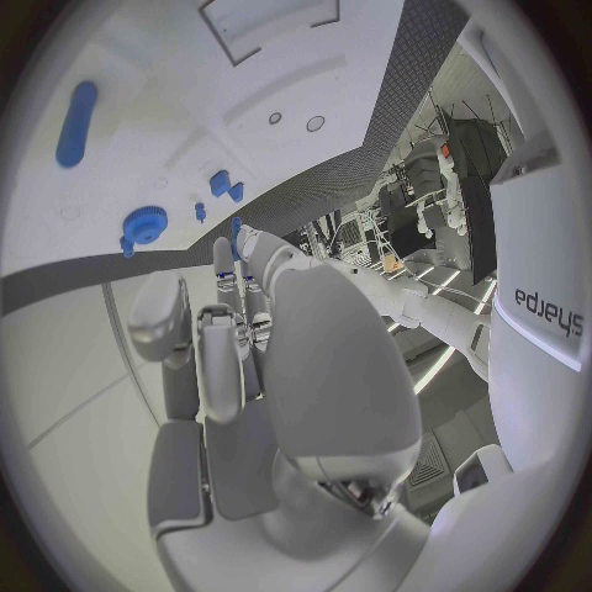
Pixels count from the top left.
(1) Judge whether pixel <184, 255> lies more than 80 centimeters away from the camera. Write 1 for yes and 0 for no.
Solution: 0
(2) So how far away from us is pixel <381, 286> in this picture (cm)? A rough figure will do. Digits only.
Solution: 38
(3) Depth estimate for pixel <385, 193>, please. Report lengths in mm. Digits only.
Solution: 1489
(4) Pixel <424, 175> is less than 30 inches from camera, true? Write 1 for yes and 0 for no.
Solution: 0
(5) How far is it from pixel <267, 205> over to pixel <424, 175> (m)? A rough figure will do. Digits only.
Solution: 1.54
